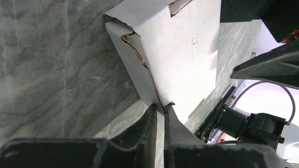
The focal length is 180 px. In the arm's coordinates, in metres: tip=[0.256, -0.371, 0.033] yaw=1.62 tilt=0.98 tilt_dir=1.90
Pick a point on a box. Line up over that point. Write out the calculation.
Box: at (180, 48)
Where the gripper would land: (142, 98)
Offset right in the image ≈ 0.009 m
Offset up in the image ≈ 0.054 m
Image right, in the arm's axes = (cos(yaw), sin(yaw)) = (cos(1.62), sin(1.62)) = (-0.049, 0.999)
Image up, in the arm's axes = (-sin(yaw), cos(yaw)) = (-0.999, -0.049)
Move = offset right × image right + offset up × image up = 0.009 × (-0.049, 0.999) + 0.054 × (-0.999, -0.049) = (-0.054, 0.006) m
New position = tip + move = (0.256, -0.371) + (-0.054, 0.006) = (0.202, -0.365) m
Distance to move = √((-0.054)² + 0.006²) = 0.054 m
Already lined up (within 0.02 m)? 0.054 ≥ 0.02, so no
